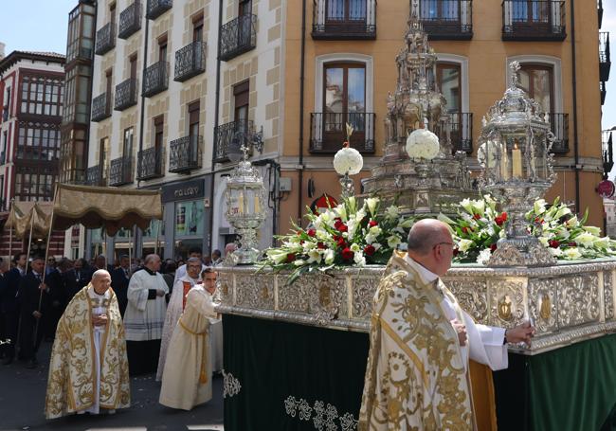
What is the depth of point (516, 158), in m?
3.25
